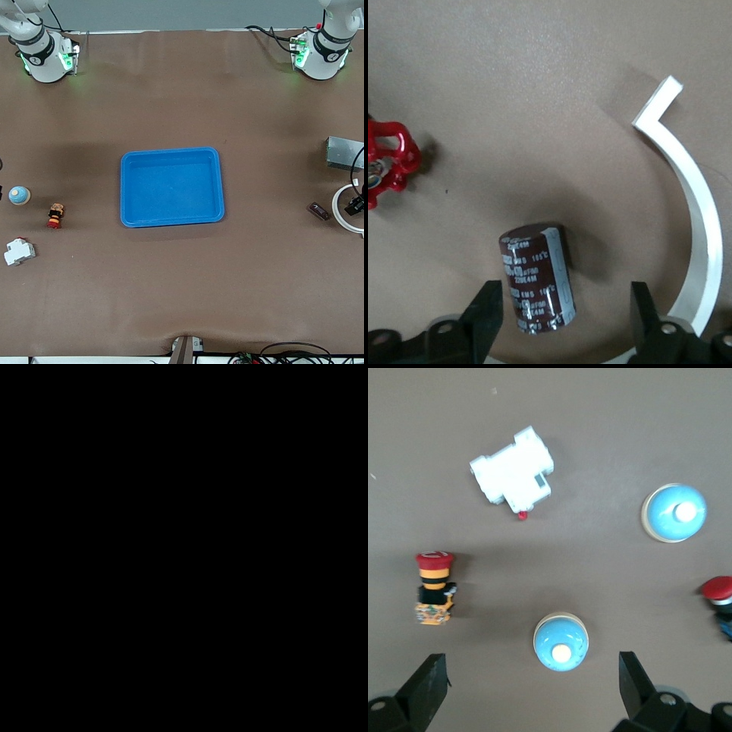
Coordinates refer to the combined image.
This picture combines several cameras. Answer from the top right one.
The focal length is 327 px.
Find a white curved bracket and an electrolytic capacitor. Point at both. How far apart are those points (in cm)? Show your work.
White curved bracket: at (698, 230), depth ≈ 15.9 cm
Electrolytic capacitor: at (537, 277), depth ≈ 14.9 cm
Difference in the image plane ≈ 8.0 cm
Depth difference = 15.9 − 14.9 = 1.0 cm
Total distance = √(difference in the image plane² + depth difference²) = √(8.0² + 1.0²) = 8.1 cm
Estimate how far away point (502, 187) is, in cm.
16.9
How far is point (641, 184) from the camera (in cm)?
16.8
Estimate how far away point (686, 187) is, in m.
0.156
